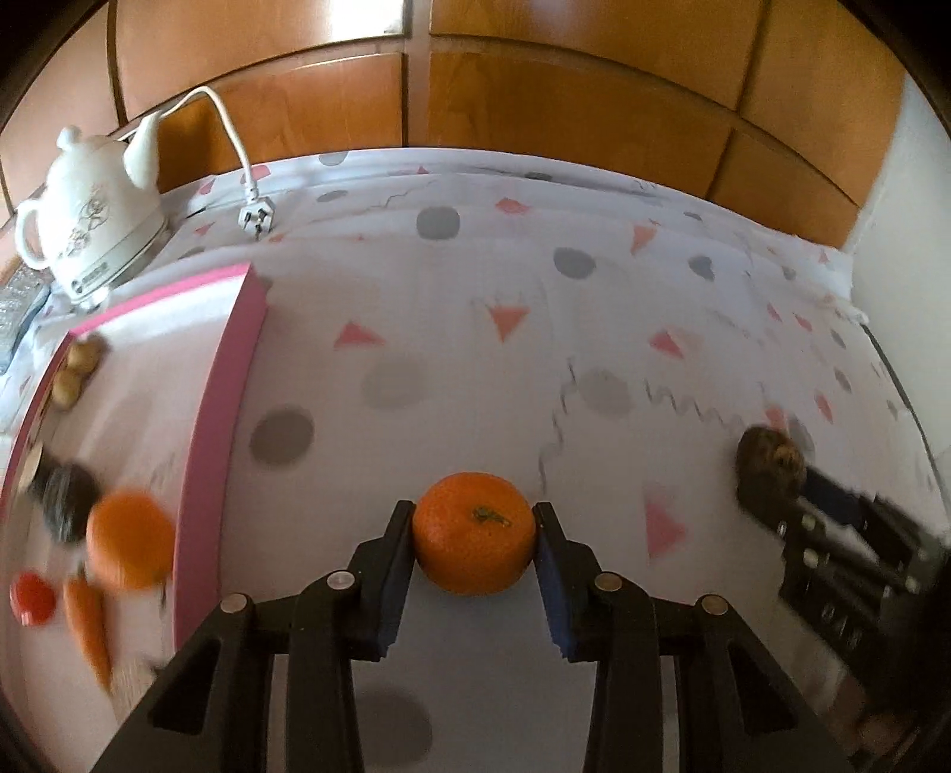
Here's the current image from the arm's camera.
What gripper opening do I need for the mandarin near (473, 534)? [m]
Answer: 0.036 meters, roughly.
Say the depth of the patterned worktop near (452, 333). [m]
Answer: 0.186 meters from the camera.
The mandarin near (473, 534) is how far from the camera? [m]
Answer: That's 0.094 meters.
